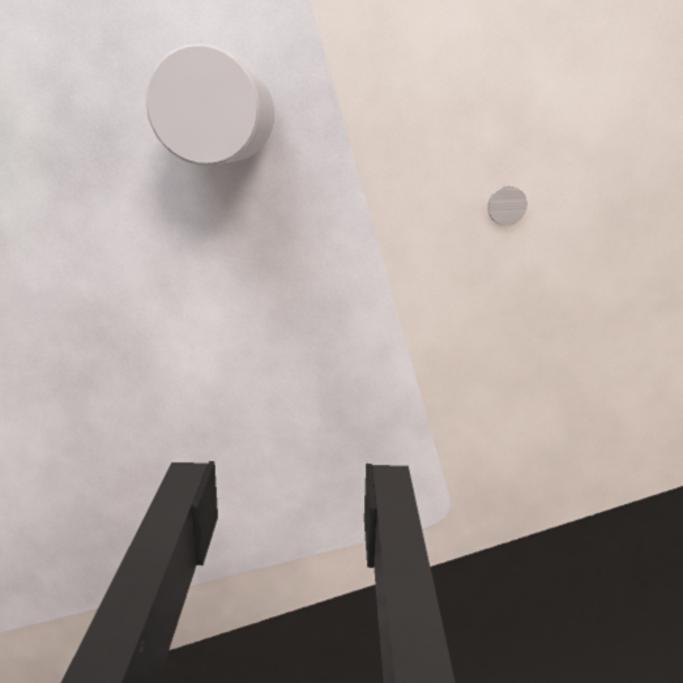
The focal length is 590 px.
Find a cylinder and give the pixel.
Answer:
(208,106)

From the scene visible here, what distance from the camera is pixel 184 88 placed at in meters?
0.210

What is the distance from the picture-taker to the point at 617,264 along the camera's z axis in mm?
283

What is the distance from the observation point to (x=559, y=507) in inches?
12.91

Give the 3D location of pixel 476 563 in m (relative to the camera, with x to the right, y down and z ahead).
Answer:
(0.137, 0.226, 0.597)

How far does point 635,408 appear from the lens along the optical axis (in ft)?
1.011

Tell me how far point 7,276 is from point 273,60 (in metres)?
0.164

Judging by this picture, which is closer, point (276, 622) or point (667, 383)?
point (667, 383)

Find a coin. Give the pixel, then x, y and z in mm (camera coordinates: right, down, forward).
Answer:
[507,205], at (77, -63, 272)

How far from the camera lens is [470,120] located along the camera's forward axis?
10.33 inches

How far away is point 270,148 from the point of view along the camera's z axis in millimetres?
266

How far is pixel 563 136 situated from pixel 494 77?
4.1cm

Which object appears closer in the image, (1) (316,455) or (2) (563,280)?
(2) (563,280)

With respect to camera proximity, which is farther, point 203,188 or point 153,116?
point 203,188

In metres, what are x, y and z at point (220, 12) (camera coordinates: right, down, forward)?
(-0.052, -0.140, 0.248)

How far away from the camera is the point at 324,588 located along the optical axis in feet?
1.137

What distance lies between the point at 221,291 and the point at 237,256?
0.020 metres

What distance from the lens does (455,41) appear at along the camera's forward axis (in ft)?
0.827

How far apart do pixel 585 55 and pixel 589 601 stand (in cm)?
44.4
